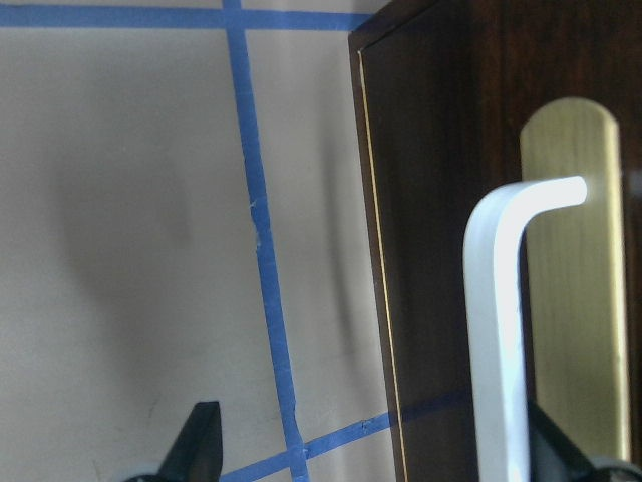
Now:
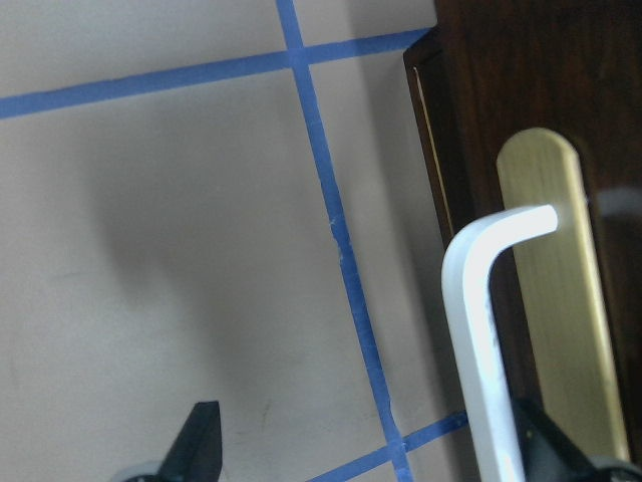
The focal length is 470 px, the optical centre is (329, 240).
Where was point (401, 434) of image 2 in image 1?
[303, 439]
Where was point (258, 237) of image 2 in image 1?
[166, 210]
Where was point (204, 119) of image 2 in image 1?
[116, 69]
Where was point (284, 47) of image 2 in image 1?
[219, 5]
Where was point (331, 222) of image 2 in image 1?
[251, 204]
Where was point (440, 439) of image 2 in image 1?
[343, 447]
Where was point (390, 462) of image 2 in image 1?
[288, 469]
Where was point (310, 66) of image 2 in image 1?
[246, 31]
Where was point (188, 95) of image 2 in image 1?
[100, 38]
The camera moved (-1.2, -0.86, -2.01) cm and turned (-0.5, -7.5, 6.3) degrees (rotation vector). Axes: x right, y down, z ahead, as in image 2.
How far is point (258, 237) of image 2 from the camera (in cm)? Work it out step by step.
Match in image 1: (166, 210)
Lens distortion: small
Without the rotation = (166, 210) rotated by (0.5, 7.5, -6.3) degrees = (230, 221)
Parallax in x = 230 - 258 = -28 px
Pixels from centre = 230 - 329 = -99 px
Depth = (focal length · move right - pixels from centre · move ahead) / parallax = (470 · (-1.2) - (-99) · (-2.01)) / (-28) = (-564 - 198.99) / (-28) = -762.99 / (-28) = 27.2 cm
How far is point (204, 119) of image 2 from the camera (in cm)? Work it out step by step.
Match in image 1: (116, 69)
Lens distortion: small
Without the rotation = (116, 69) rotated by (0.5, 7.5, -6.3) degrees = (169, 93)
Parallax in x = 169 - 204 = -35 px
Pixels from centre = 169 - 329 = -160 px
Depth = (focal length · move right - pixels from centre · move ahead) / parallax = (470 · (-1.2) - (-160) · (-2.01)) / (-35) = (-564 - 321.6) / (-35) = -885.6 / (-35) = 25.3 cm
